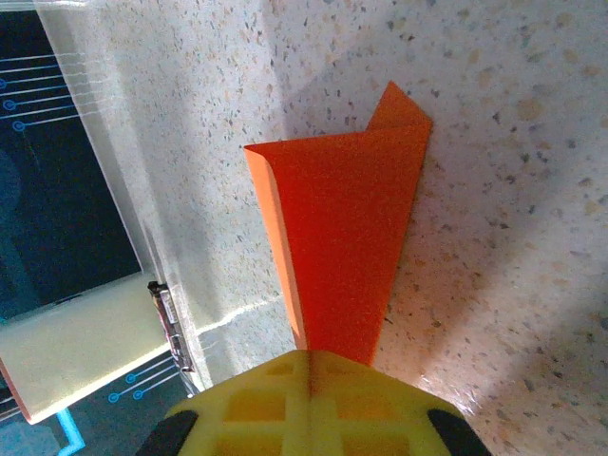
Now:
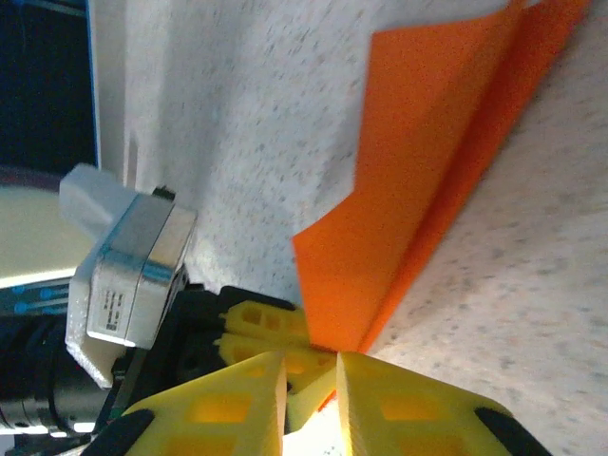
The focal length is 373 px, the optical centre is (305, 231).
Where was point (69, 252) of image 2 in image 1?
[130, 345]
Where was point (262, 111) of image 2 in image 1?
[226, 201]
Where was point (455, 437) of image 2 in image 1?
on the gripper
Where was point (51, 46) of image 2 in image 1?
[59, 155]
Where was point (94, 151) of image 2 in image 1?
[127, 235]
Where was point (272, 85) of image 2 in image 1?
[224, 174]
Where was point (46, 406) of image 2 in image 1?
out of view
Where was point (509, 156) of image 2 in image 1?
[503, 260]
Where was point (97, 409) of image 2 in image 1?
out of view
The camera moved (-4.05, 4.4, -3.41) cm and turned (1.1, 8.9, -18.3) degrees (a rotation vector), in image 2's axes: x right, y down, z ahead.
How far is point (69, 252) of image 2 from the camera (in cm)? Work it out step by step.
In image 1: (130, 345)
Lens distortion: small
With the camera's turn undone = (130, 345) rotated by (-1.1, -8.9, 18.3) degrees = (20, 287)
Parallax in x = 20 - 69 = -49 px
Pixels from centre = 20 - 305 = -285 px
Depth = (focal length * move right - pixels from centre * move ahead) / parallax = (373 * (-4.05) - (-285) * (-3.41)) / (-49) = (-1510.65 - 971.85) / (-49) = -2482.5 / (-49) = 50.7 cm
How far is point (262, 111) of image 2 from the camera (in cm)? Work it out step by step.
In image 1: (226, 201)
Lens distortion: small
With the camera's turn undone = (226, 201) rotated by (-1.1, -8.9, 18.3) degrees = (177, 173)
Parallax in x = 177 - 262 = -85 px
Pixels from centre = 177 - 305 = -128 px
Depth = (focal length * move right - pixels from centre * move ahead) / parallax = (373 * (-4.05) - (-128) * (-3.41)) / (-85) = (-1510.65 - 436.48) / (-85) = -1947.13 / (-85) = 22.9 cm
